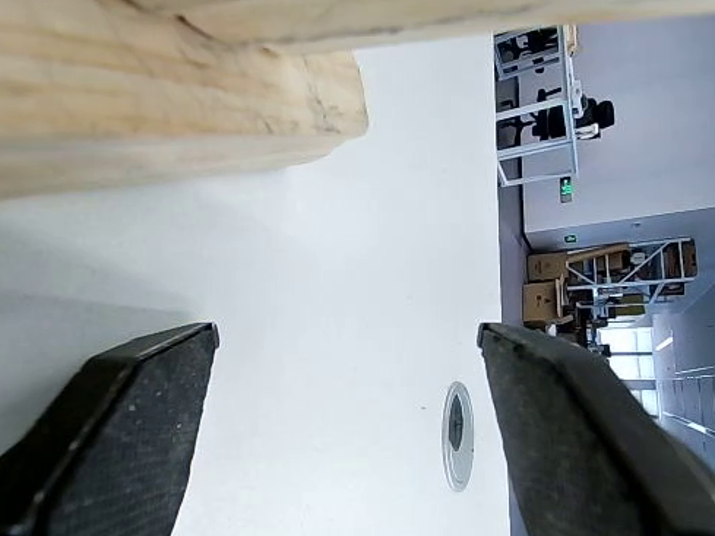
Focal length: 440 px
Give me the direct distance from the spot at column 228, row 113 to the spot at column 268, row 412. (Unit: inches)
I get 2.8 in.
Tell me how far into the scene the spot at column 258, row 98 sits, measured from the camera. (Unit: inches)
I'd estimate 3.0 in.
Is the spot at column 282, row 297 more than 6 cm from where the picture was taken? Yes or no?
Yes
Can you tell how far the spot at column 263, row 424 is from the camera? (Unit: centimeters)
Around 10.6 cm.
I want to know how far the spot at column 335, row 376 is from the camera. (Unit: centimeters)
That's 13.6 cm.
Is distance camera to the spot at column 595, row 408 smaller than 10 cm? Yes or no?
Yes
